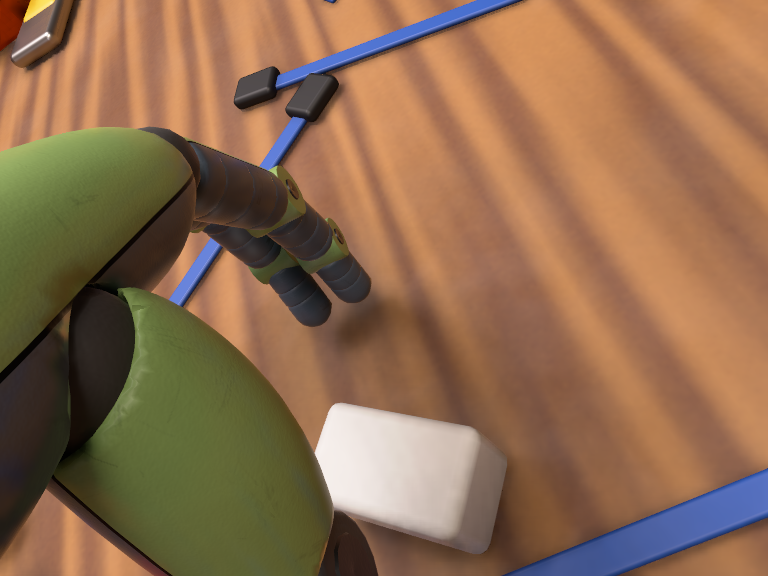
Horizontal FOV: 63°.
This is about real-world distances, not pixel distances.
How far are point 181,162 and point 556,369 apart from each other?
12.9 cm

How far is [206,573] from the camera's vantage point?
3.38 inches

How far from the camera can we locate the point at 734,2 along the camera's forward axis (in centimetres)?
22.8

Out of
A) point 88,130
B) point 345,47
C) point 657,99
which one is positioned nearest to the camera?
point 88,130

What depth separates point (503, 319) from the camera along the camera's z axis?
0.692 feet

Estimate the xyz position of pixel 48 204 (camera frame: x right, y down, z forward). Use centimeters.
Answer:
(-4.3, -1.1, 8.0)

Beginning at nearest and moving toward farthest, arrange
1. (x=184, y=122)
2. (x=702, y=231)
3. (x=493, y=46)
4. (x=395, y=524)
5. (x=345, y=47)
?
(x=395, y=524)
(x=702, y=231)
(x=493, y=46)
(x=345, y=47)
(x=184, y=122)

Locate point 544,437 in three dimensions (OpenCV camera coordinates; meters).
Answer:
(0.047, 0.044, 0.186)

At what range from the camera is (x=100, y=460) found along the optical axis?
75 mm

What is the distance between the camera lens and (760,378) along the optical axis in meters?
0.167

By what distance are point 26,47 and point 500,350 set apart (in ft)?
1.651

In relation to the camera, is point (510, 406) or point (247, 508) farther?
point (510, 406)

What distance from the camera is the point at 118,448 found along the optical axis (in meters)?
0.075

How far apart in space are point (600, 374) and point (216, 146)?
242 millimetres

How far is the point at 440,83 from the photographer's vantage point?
0.924 feet

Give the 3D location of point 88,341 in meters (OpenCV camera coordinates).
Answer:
(-0.035, 0.006, 0.074)

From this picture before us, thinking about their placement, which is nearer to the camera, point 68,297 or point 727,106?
point 68,297

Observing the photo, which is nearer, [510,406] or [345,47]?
[510,406]

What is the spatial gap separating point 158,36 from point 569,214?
351 millimetres

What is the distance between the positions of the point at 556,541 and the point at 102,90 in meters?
0.422

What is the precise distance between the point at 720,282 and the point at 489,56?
145 mm

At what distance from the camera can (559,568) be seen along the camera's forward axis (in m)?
0.165

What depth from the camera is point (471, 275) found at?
225 mm
